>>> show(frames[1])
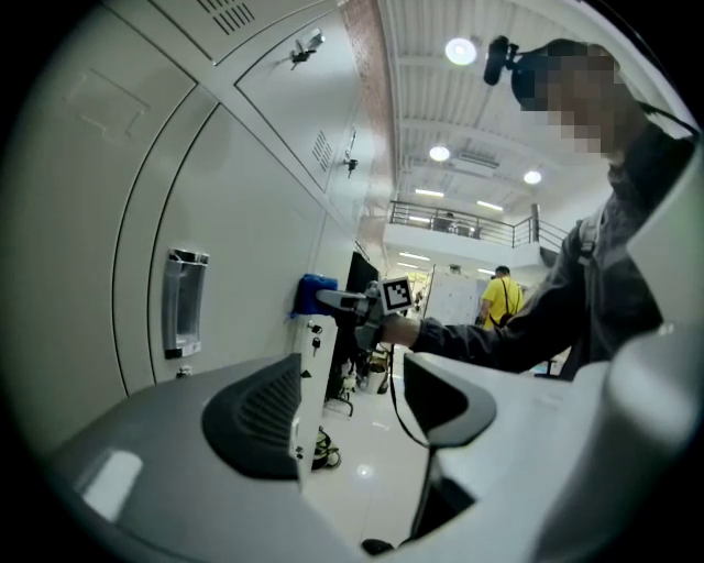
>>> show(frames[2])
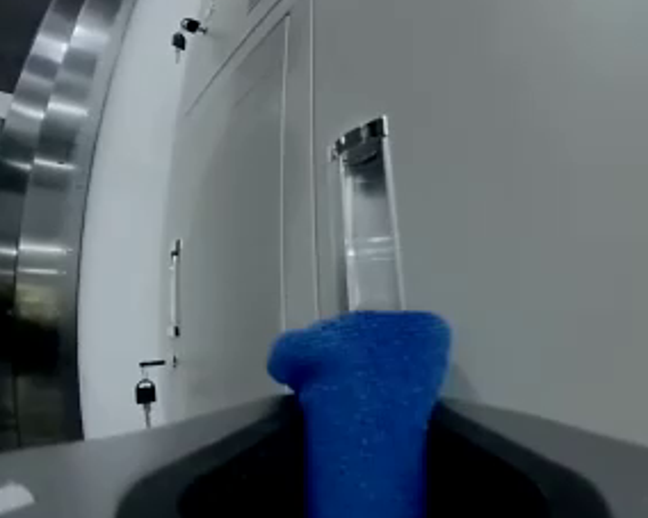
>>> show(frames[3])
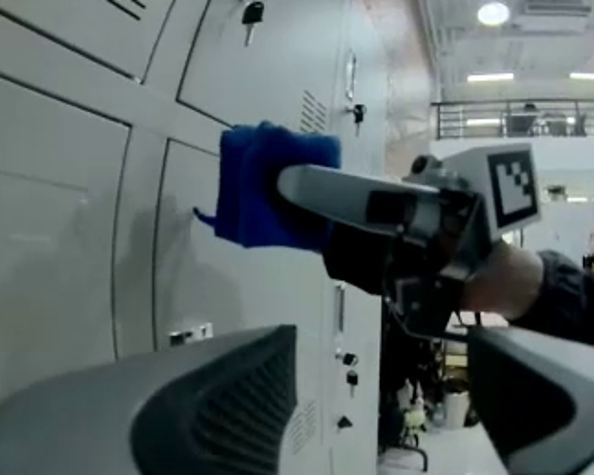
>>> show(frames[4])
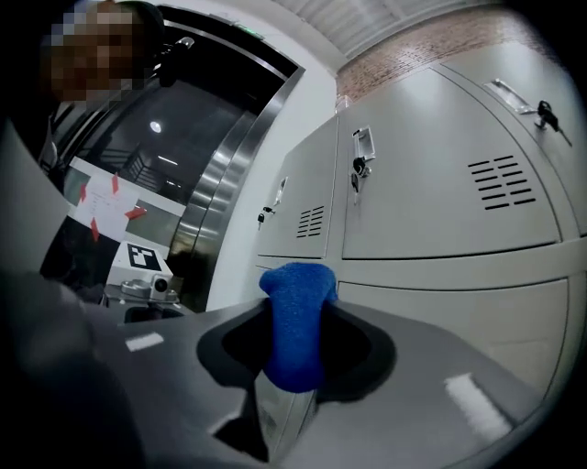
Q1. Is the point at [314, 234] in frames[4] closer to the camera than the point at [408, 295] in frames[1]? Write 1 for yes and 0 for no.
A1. 1

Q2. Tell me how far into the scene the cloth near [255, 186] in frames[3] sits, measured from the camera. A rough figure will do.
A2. 6 in

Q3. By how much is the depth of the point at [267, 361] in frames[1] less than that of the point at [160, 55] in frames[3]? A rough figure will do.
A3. 4 in

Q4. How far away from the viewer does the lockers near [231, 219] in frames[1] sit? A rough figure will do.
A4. 6 in

